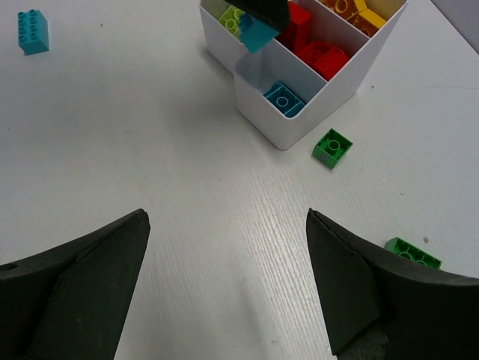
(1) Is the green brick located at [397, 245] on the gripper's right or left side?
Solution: Right.
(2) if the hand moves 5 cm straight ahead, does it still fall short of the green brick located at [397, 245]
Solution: Yes
